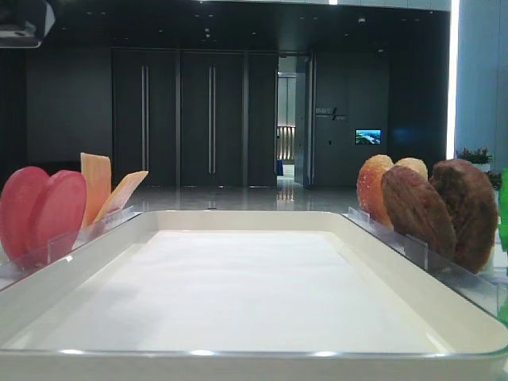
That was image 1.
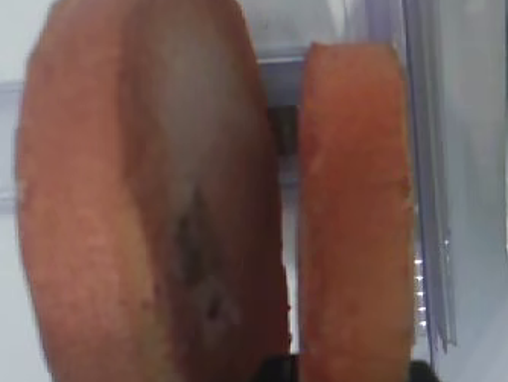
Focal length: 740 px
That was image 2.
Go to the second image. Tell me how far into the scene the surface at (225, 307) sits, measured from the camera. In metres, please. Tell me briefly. The surface at (225, 307) is at a depth of 0.121 m.
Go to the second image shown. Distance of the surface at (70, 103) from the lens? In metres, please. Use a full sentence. Seen from the camera, the surface at (70, 103) lies at a depth of 0.098 m.
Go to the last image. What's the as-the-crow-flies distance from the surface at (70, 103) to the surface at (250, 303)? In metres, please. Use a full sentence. Taking depth into account, the surface at (70, 103) and the surface at (250, 303) are 0.053 m apart.
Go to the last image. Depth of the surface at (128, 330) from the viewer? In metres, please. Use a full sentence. The surface at (128, 330) appears at a camera distance of 0.096 m.
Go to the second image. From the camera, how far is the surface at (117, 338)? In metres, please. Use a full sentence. Measured from the camera, the surface at (117, 338) is 0.096 m away.
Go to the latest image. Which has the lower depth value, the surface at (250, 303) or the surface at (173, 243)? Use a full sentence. Of the surface at (173, 243) and the surface at (250, 303), the one nearer the lens is the surface at (173, 243).
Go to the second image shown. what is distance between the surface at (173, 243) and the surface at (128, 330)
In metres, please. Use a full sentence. The surface at (128, 330) lies at a distance from the surface at (173, 243) of about 0.014 m.
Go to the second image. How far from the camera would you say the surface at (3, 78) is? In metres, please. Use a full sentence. The surface at (3, 78) has a depth from the camera of 0.195 m.
